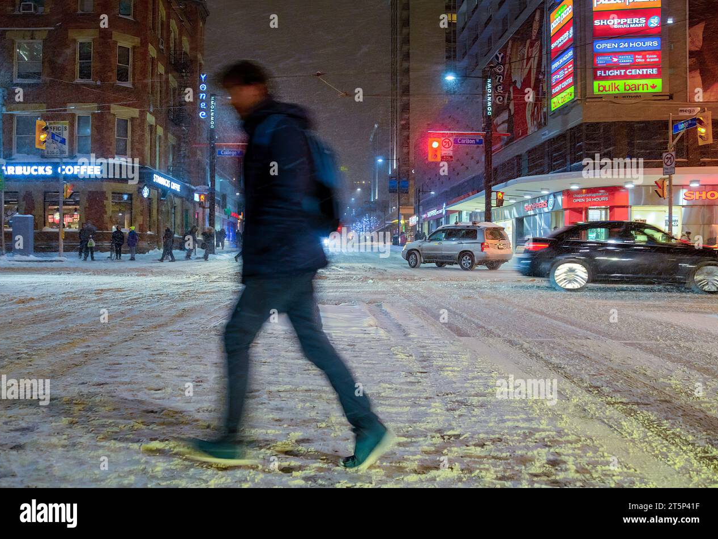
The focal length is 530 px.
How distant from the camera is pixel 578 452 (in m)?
2.75

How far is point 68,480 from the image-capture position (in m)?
2.36

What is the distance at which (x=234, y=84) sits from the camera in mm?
2665

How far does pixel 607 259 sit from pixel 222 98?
10.6 m

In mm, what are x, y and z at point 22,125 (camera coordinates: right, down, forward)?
(-19387, -8297, 30708)

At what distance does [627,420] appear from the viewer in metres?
3.27

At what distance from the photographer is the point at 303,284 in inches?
105

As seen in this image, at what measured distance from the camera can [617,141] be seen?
30453 millimetres

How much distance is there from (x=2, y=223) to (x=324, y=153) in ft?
82.5

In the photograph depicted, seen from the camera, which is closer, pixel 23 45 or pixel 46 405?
pixel 46 405

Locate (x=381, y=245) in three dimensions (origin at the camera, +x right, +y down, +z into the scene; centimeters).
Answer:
(330, -342, 7643)

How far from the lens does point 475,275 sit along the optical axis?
57.1 ft

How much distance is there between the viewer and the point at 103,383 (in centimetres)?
394

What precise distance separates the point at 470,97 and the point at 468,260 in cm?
3913

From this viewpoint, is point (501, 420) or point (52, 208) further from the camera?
point (52, 208)

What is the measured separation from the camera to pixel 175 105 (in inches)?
1531

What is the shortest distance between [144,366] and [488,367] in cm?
295

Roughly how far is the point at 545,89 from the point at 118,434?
36913mm

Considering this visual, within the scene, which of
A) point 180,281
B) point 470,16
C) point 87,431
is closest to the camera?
point 87,431

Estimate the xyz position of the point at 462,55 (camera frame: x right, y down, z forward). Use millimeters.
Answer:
(12233, -25336, 62956)

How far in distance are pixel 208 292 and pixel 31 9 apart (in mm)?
29682
